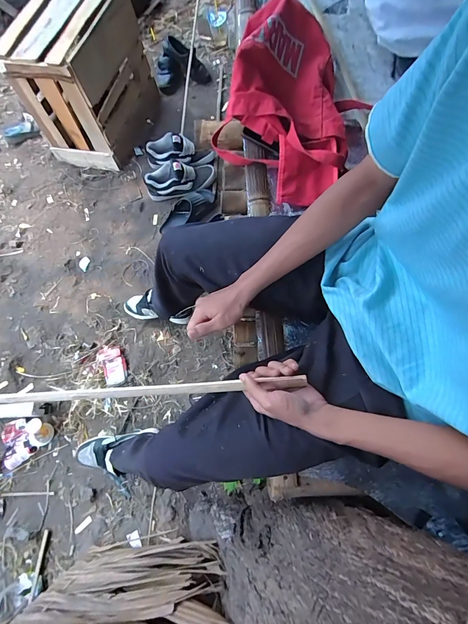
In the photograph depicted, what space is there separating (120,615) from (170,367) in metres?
0.60

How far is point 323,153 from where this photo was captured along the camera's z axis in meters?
0.63

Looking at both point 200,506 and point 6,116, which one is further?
point 6,116

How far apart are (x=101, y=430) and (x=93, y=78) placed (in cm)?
122.1

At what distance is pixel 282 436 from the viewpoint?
0.48 m

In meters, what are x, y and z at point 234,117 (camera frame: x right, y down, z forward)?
(0.001, -0.396, 0.661)

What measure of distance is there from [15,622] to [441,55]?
3.756 feet

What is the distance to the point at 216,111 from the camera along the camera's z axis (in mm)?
1476

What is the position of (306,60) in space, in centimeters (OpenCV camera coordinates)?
(15.4, -53.9, 69.4)

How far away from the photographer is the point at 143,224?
4.138ft

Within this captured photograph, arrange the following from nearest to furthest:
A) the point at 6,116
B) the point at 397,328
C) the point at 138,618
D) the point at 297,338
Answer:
the point at 397,328
the point at 297,338
the point at 138,618
the point at 6,116

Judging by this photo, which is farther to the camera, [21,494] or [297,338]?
[21,494]

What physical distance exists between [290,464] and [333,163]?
0.55 meters

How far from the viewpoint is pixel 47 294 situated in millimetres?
1206

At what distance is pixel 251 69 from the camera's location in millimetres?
630

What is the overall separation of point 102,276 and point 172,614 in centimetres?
97.3

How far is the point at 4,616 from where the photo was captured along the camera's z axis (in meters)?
0.87

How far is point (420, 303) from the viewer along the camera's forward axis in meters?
0.43

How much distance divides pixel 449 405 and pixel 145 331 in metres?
0.94

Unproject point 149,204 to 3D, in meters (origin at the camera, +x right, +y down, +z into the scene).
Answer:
(-0.333, -0.427, 1.282)

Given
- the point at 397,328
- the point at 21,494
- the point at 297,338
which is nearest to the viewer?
the point at 397,328

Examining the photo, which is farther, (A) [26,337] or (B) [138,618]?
(A) [26,337]

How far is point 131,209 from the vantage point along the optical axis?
51.08 inches
